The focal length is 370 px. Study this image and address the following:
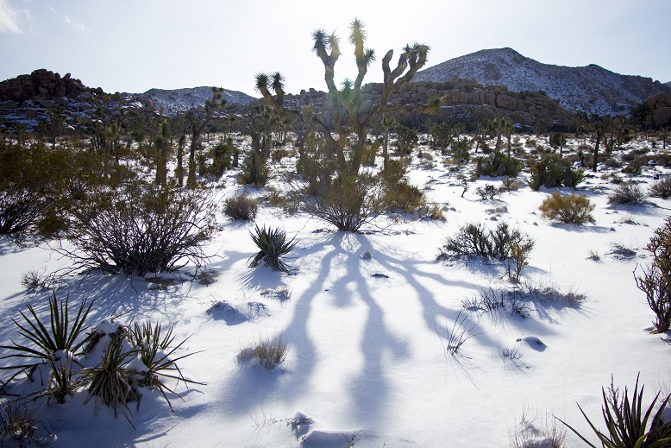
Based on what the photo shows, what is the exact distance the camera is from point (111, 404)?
9.07 ft

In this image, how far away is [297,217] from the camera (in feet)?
37.2

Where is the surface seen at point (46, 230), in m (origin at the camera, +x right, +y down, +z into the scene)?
(-4.27, 0.10, 5.42)

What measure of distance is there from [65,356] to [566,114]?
74867 millimetres

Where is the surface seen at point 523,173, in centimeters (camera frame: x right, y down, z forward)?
(1153, -313, 2261)

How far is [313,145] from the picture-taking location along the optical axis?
11.5 m

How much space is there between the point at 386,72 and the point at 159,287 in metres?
11.1

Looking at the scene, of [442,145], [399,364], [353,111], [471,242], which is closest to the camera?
[399,364]

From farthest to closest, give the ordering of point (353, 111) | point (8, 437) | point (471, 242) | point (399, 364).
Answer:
point (353, 111)
point (471, 242)
point (399, 364)
point (8, 437)

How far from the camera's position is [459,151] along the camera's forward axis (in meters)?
27.4

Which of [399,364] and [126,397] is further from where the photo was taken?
[399,364]

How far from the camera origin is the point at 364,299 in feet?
17.6

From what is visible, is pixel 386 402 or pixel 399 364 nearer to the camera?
pixel 386 402

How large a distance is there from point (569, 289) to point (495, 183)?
14379mm

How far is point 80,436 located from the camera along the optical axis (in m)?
2.58

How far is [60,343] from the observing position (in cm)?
303

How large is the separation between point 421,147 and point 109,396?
126 feet

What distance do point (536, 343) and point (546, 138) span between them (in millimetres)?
45919

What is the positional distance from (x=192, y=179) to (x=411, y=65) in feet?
31.8

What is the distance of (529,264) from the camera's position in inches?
270

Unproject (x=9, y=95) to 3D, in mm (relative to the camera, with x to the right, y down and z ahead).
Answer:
(-52973, -20853, 59688)

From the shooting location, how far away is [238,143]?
37.7 m

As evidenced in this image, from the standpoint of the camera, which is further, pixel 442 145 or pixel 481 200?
pixel 442 145
